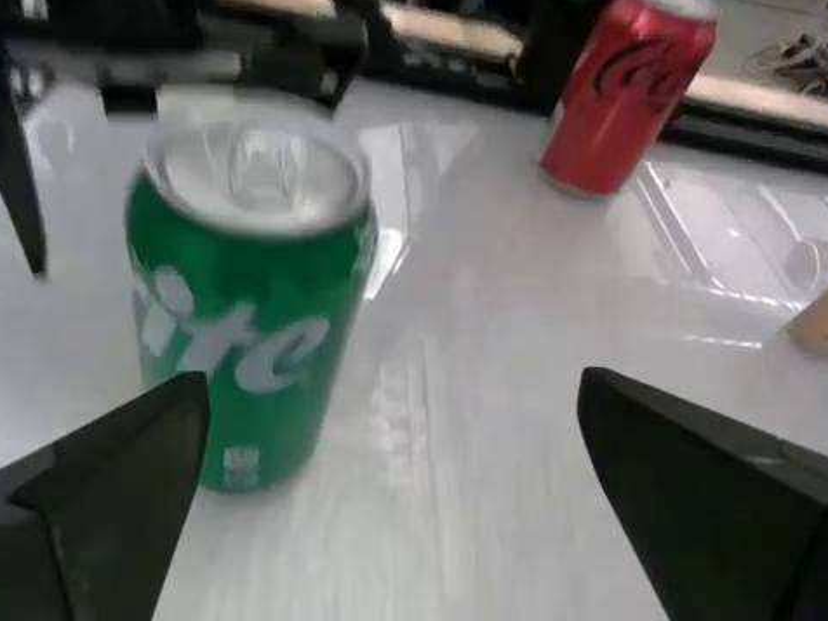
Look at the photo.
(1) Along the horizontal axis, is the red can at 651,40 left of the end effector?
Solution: No.
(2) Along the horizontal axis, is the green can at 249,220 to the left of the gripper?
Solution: Yes.
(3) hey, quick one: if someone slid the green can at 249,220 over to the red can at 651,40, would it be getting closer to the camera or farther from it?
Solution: Farther.
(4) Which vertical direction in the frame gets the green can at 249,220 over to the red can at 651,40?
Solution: Up.
